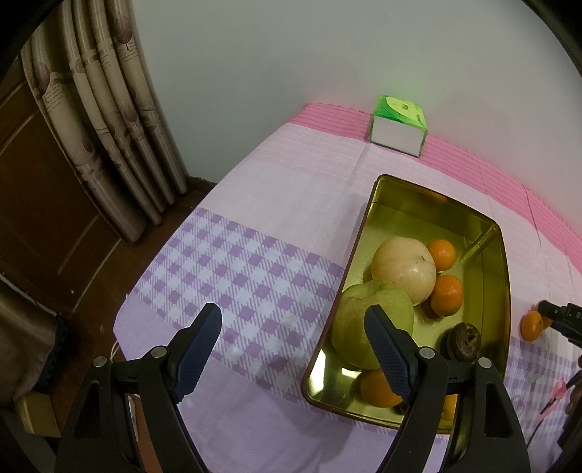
Query: The green pear at 351,328 nearer to the lens than the surface at 325,89? Return a boolean.
Result: true
Query: The surface at 317,295 and the pale round fruit at 404,269: which one is nearer to the camera?
Result: the pale round fruit at 404,269
Query: Give an estimate of the distance between the surface at 153,206 and the pale round fruit at 404,269.
Result: ~105.6 cm
Query: Distance from camera to the dark fruit at 464,340: does it exceed 30 cm? Return a boolean.
Result: false
Query: Camera distance of the surface at 239,238?
Result: ~24.8 cm
Query: If I drew a straight line from the green pear at 351,328 to the dark fruit at 464,340, how long would it be?
Result: ~12.5 cm
